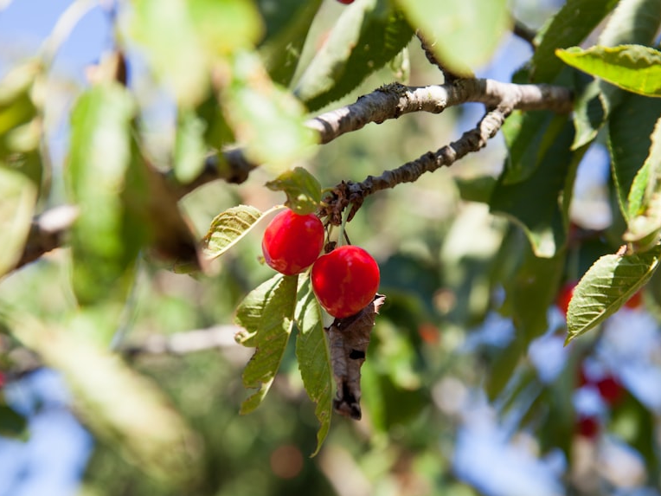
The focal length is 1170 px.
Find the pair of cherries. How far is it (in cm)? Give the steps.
Position in the image: (329, 270)
Edge pixels: (269, 223), (371, 300)
Span in pixels = √((371 - 269)² + (300 - 223)²) = 128 px
Real span ≈ 3.9 cm
Depth = focal length × real span / span in pixels = 1170 × 3.9 / 128 = 35.6 cm
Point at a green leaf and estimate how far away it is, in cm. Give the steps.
Position in the image: (99, 189)
Edge pixels: (96, 299), (103, 85)
Span in pixels = √((103 - 96)² + (299 - 85)²) = 214 px
Real span ≈ 5.1 cm
Depth = focal length × real span / span in pixels = 1170 × 5.1 / 214 = 27.9 cm
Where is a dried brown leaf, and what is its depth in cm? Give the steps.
Position in the image: (351, 356)
Edge pixels: (342, 414), (374, 297)
Span in pixels = √((374 - 342)² + (414 - 297)²) = 121 px
Real span ≈ 3.9 cm
Depth = focal length × real span / span in pixels = 1170 × 3.9 / 121 = 37.7 cm
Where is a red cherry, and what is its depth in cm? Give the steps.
Position in the image: (345, 280)
Edge pixels: (329, 313), (362, 248)
Span in pixels = √((362 - 329)² + (313 - 248)²) = 73 px
Real span ≈ 2.3 cm
Depth = focal length × real span / span in pixels = 1170 × 2.3 / 73 = 36.9 cm
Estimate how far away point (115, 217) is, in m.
0.271
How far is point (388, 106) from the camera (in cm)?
35.9
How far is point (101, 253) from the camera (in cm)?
27.2
